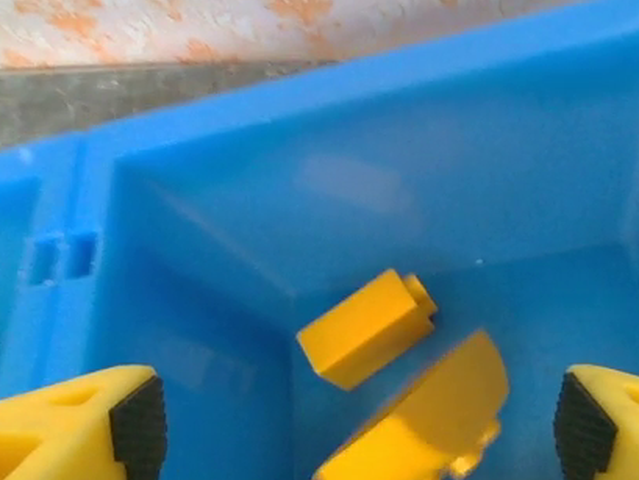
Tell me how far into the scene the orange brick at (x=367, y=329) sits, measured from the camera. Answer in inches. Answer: 7.7
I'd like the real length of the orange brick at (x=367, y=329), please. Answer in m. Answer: 0.044
